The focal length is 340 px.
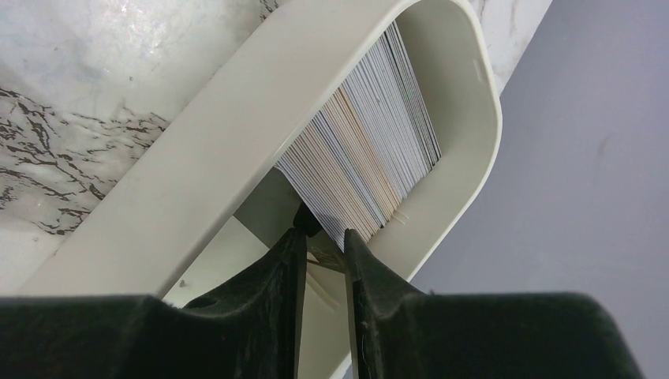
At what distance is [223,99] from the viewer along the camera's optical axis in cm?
12.2

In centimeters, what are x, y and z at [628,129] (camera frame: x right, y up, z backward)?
(21.8, 4.6, -25.3)

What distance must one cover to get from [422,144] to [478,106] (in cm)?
2.9

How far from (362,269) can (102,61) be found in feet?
0.39

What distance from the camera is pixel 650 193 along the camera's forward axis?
0.23 metres

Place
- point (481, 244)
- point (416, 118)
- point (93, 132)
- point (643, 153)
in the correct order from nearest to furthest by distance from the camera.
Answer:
point (93, 132), point (416, 118), point (643, 153), point (481, 244)

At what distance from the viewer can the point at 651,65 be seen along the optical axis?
0.828 ft

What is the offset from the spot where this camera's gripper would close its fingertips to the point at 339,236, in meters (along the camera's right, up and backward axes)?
(0.007, -0.002, -0.009)

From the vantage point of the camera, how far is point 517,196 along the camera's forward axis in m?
0.30

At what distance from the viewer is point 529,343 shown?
0.03 meters

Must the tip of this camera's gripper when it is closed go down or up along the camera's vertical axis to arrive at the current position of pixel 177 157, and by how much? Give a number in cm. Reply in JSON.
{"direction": "up", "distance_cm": 3.1}

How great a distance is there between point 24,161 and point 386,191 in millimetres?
143

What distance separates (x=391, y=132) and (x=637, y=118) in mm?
225

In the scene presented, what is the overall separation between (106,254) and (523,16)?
313 mm

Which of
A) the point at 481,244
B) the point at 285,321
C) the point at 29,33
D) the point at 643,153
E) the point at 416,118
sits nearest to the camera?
the point at 285,321

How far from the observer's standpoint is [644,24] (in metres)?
0.26

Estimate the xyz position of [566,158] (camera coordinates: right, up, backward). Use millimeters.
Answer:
(188, 27, -278)

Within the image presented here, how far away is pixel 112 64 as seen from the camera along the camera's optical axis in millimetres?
125

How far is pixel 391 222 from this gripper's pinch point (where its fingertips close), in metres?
0.04

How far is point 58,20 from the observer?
0.11 meters

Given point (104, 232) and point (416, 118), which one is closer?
point (104, 232)

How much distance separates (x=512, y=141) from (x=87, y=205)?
1.033 ft

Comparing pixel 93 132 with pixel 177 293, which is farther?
pixel 177 293

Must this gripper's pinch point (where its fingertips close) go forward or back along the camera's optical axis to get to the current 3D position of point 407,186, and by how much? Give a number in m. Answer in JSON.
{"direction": "forward", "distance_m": 0.023}

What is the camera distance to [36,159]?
12.3 cm

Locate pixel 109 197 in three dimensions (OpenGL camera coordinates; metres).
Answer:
(-0.089, -0.002, -0.133)

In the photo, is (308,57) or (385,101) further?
(385,101)
